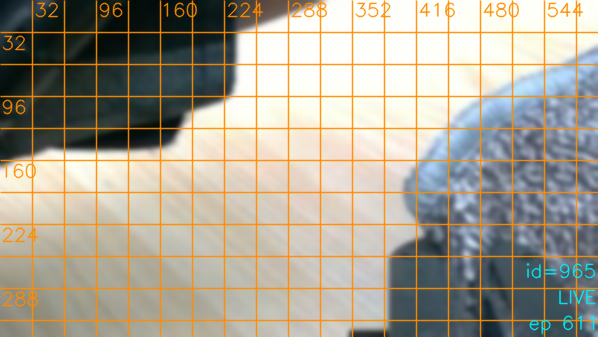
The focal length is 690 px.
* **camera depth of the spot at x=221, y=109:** 11 in
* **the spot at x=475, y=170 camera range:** 4 in
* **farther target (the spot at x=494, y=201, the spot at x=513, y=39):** the spot at x=513, y=39
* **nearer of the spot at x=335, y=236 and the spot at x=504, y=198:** the spot at x=504, y=198
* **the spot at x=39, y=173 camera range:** 10 in
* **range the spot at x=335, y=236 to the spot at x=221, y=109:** 3 in
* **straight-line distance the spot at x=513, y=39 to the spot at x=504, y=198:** 8 in
